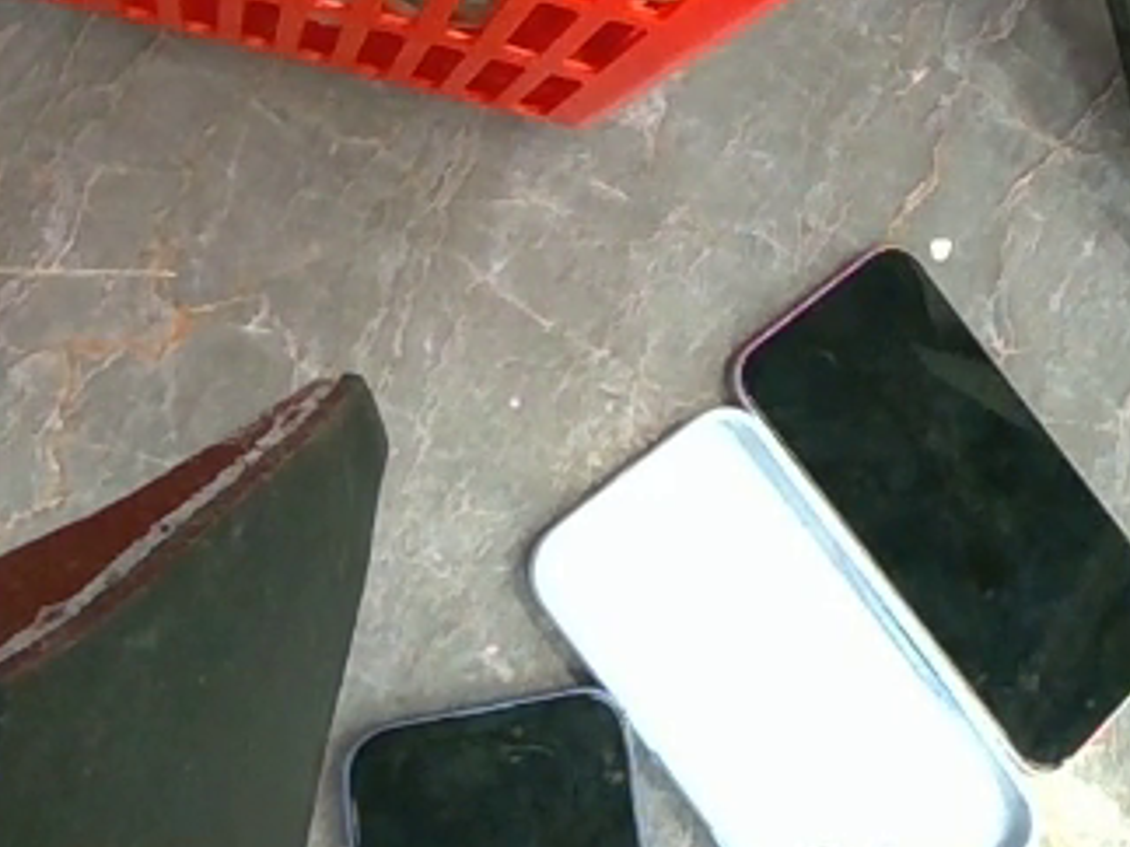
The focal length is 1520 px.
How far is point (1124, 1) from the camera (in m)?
0.47
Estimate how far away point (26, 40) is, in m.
0.39
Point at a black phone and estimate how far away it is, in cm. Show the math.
Pixel: (897, 414)
Opposite edges: (806, 303), (1120, 701)
Size in the image = √((1120 − 806)² + (701 − 303)²) = 507 px
True size ≈ 14.5 cm
Depth = focal length × true size ÷ size in the image = 1520 × 14.5 ÷ 507 = 43.5 cm
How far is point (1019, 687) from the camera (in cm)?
42.3
